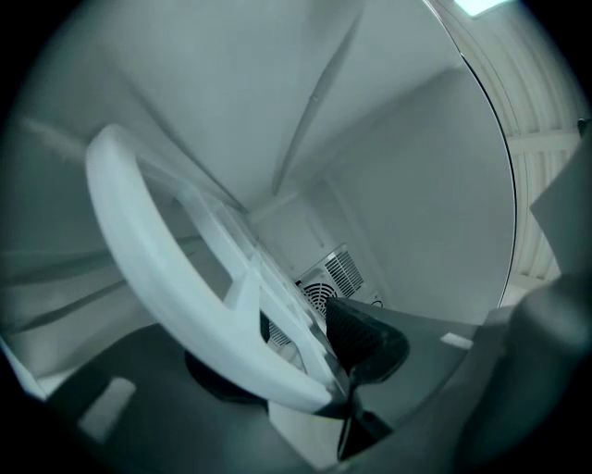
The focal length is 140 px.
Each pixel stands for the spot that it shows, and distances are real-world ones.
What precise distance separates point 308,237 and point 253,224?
0.268ft

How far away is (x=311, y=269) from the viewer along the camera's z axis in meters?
0.213

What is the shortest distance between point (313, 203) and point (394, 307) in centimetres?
28.1

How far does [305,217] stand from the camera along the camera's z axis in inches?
8.09

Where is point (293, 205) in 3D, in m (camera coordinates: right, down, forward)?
(-0.006, -0.042, 0.199)

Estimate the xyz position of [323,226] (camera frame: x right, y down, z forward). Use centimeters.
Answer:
(4.0, -1.2, 21.4)

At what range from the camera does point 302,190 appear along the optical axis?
0.653 ft

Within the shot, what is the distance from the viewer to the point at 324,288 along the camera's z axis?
0.209 m

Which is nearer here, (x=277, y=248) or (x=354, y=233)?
(x=277, y=248)

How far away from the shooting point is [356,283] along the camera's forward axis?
239 millimetres

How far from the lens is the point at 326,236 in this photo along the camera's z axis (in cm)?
21.6

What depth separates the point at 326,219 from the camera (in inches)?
8.44

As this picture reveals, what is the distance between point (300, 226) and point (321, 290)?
10.4 cm

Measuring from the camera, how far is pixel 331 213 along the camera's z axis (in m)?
0.216

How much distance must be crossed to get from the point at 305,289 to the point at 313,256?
0.051 m

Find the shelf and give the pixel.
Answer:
[158, 260]
